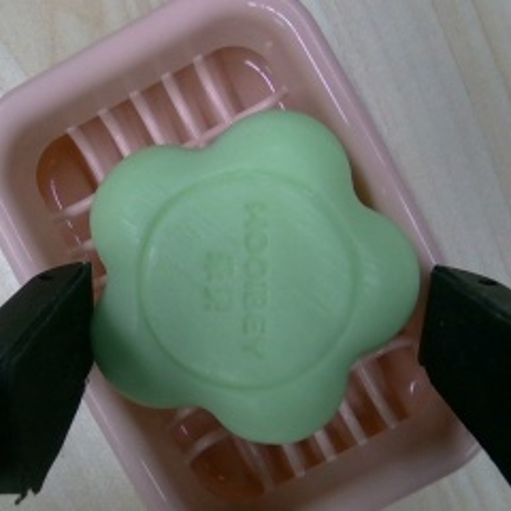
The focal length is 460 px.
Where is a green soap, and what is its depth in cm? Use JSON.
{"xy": [265, 271], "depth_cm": 8.1}
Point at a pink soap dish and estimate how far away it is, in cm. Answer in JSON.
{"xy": [41, 165], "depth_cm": 11.0}
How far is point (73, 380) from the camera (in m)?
0.077
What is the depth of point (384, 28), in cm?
12.9
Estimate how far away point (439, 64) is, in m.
0.128
